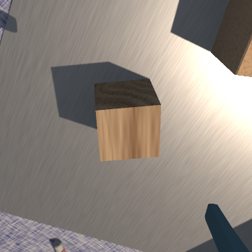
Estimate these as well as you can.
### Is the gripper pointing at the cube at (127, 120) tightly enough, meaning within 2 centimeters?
no

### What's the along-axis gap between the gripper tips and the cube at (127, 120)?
86 millimeters

